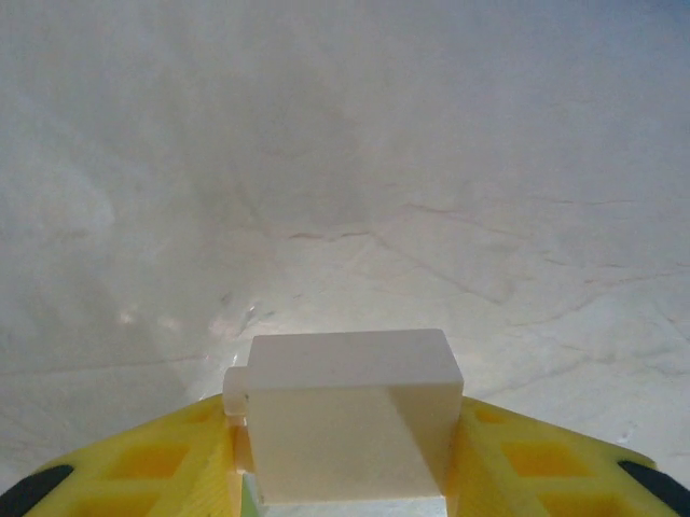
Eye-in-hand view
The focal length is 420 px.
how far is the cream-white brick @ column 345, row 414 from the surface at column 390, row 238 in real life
Around 81 mm.

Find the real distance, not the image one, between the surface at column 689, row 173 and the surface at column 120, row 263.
Around 206 mm.

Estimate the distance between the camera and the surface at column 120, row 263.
Around 137 mm.

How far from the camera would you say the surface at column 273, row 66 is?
Around 125 mm.

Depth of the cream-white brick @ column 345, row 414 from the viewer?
Around 77 mm.

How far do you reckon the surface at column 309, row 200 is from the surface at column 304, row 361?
Around 70 mm.

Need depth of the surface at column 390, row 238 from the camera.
Around 148 mm.

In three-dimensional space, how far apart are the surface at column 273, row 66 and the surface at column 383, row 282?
Around 80 mm.

